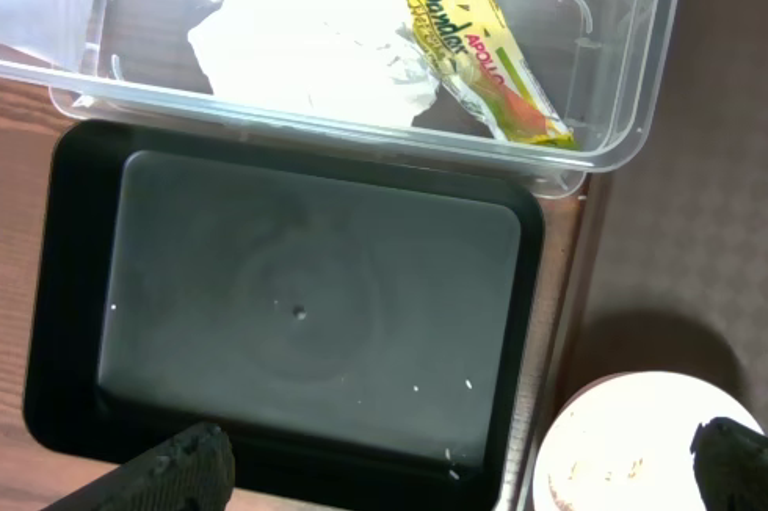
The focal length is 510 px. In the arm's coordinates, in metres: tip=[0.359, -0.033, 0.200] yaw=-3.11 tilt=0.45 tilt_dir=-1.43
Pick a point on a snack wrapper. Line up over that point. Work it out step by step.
Snack wrapper: at (466, 41)
Spot straight below the gripper: (473, 321)
Error right in the picture ≈ -0.005 m
Error up in the picture ≈ 0.155 m
Picture right, in the arm's axes = (cos(yaw), sin(yaw)) = (cos(-3.11), sin(-3.11)) = (-1.000, -0.032)
Picture up, in the arm's axes = (-sin(yaw), cos(yaw)) = (0.032, -1.000)
Move = error right × picture right + error up × picture up = -0.005 × (-1.000, -0.032) + 0.155 × (0.032, -1.000) = (0.010, -0.155) m
Goal = tip + move = (0.359, -0.033) + (0.010, -0.155) = (0.369, -0.188) m
Length of the move = √(0.010² + (-0.155)²) = 0.155 m
Lined up before moving (within 0.02 m)? 0.155 ≥ 0.02, so no
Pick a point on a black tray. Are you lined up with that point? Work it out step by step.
Black tray: at (264, 273)
Spot straight below the gripper: (473, 321)
Error right in the picture ≈ -0.128 m
Error up in the picture ≈ 0.027 m
Picture right, in the arm's axes = (cos(yaw), sin(yaw)) = (cos(-3.11), sin(-3.11)) = (-1.000, -0.032)
Picture up, in the arm's axes = (-sin(yaw), cos(yaw)) = (0.032, -1.000)
Move = error right × picture right + error up × picture up = -0.128 × (-1.000, -0.032) + 0.027 × (0.032, -1.000) = (0.129, -0.023) m
Goal = tip + move = (0.359, -0.033) + (0.129, -0.023) = (0.488, -0.056) m
Length of the move = √(0.129² + (-0.023)²) = 0.131 m
Lined up (within 0.02 m)? 0.131 ≥ 0.02, so no
